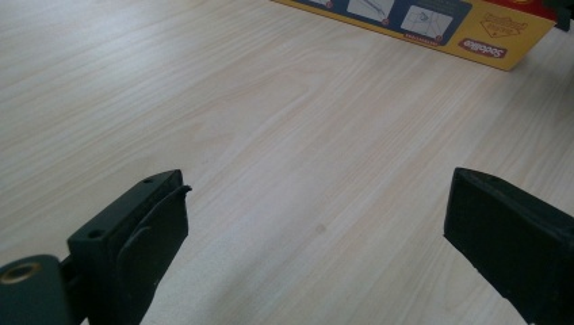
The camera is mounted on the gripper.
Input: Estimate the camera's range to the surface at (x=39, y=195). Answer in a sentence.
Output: The surface at (x=39, y=195) has a depth from the camera of 167 millimeters.
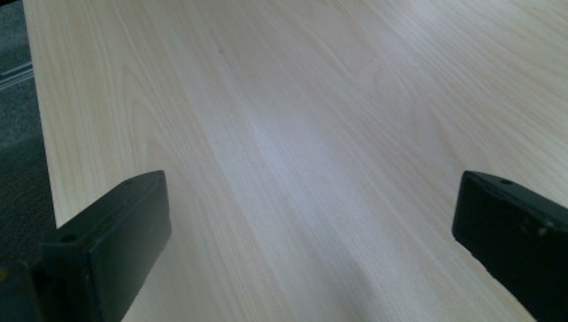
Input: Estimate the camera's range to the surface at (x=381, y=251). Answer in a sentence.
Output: The surface at (x=381, y=251) has a depth from the camera of 165 millimeters.
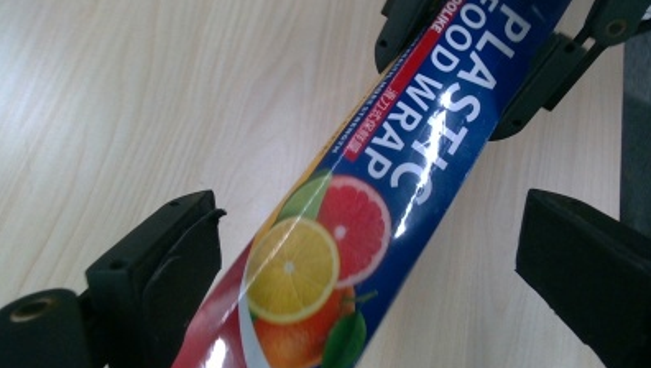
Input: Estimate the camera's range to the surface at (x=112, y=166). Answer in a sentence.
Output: The surface at (x=112, y=166) has a depth from the camera of 252 millimeters.
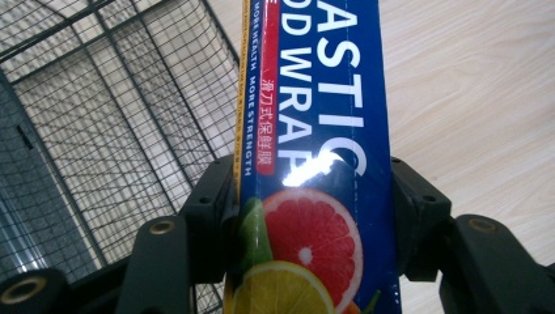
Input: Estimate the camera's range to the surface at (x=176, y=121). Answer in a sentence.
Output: The surface at (x=176, y=121) has a depth from the camera of 339 millimeters.
